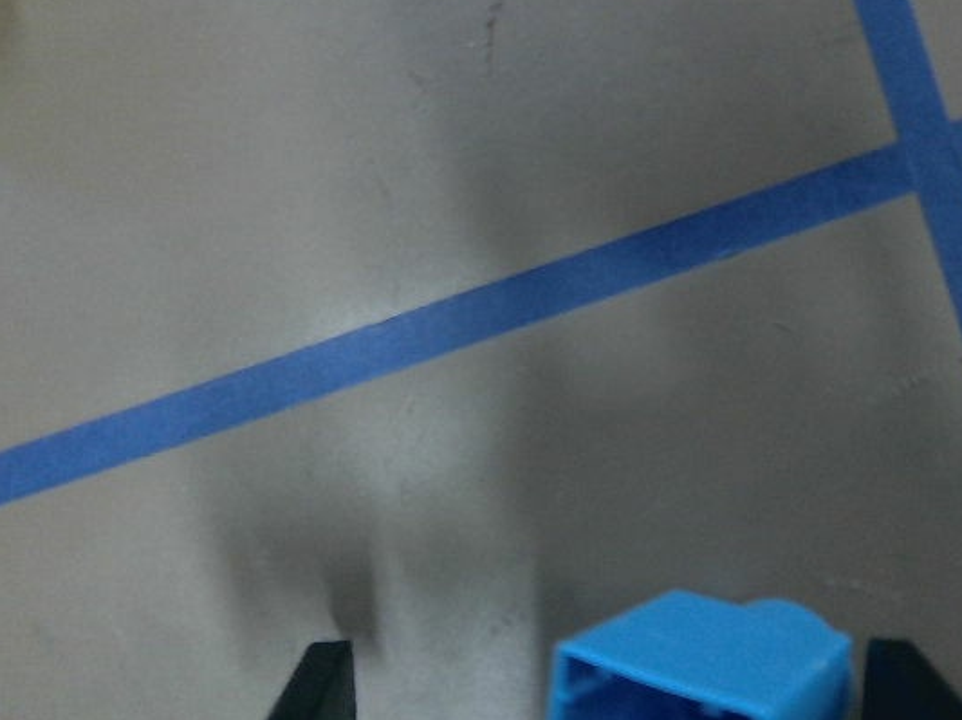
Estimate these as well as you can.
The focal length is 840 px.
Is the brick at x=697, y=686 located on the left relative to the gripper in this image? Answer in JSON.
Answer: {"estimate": false}
